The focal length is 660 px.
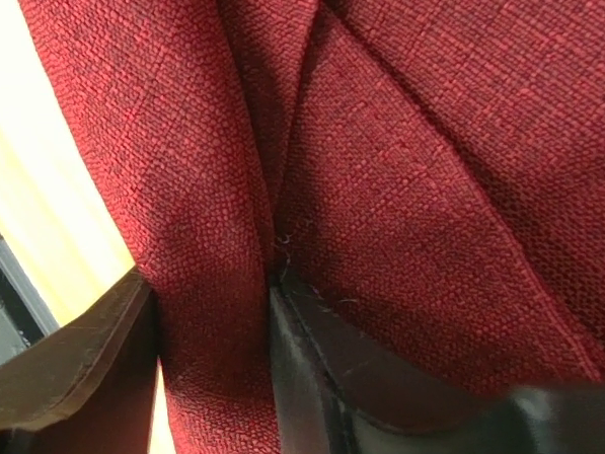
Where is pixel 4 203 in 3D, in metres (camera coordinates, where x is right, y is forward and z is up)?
(-0.111, 0.231, 0.009)

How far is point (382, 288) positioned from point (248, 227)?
0.028 metres

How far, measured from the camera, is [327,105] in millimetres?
120

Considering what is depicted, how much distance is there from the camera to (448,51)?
0.105 m

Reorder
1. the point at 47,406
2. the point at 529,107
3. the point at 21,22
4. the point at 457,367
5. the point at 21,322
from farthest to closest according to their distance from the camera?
the point at 21,322 → the point at 21,22 → the point at 457,367 → the point at 529,107 → the point at 47,406

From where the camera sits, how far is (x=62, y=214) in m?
0.208

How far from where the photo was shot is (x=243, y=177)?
0.400 ft

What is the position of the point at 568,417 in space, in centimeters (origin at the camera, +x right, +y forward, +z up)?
(1.4, 3.7, -1.0)

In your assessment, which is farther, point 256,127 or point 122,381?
point 256,127

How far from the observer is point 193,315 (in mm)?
130

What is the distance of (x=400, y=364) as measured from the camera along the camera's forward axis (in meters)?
0.090

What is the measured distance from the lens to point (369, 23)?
0.364 feet

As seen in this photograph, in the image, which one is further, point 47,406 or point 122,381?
point 122,381

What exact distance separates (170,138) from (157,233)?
0.76 inches

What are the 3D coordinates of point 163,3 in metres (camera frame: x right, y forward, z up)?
(-0.024, 0.108, 0.038)

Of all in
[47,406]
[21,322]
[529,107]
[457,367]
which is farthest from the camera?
[21,322]

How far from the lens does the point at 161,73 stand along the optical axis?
11.2cm

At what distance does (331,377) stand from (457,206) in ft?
0.137

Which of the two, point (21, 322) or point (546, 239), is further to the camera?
point (21, 322)

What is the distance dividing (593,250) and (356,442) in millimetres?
55

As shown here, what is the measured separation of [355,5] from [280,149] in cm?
3.1

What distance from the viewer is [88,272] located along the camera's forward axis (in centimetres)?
21.5
